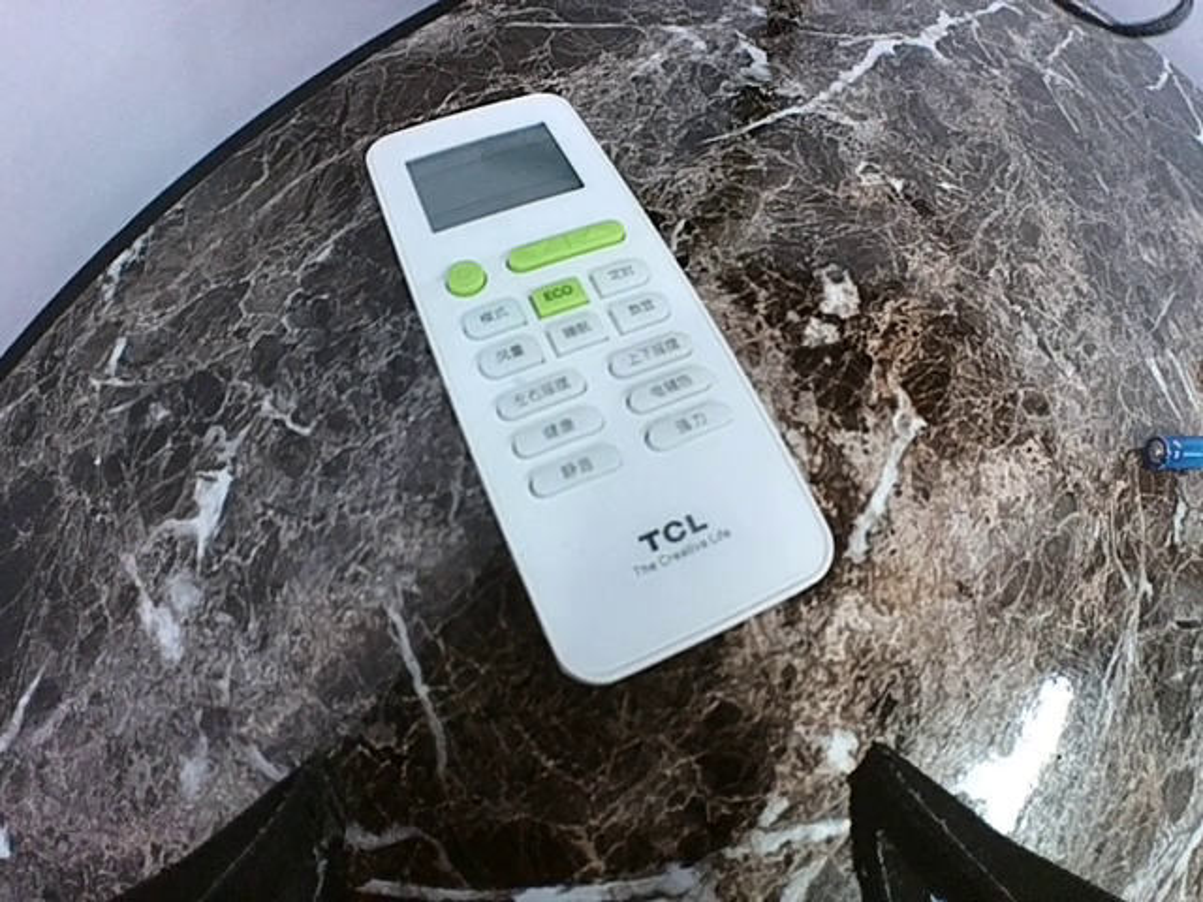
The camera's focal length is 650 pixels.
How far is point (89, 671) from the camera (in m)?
0.107
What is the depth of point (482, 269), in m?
0.129
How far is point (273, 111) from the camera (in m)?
0.196
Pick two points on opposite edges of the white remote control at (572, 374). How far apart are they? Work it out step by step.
Actual span ≈ 5.4 cm
Endpoints: (461, 428), (705, 311)
Apparent span = √((705 - 461)² + (428 - 311)²) = 271 px
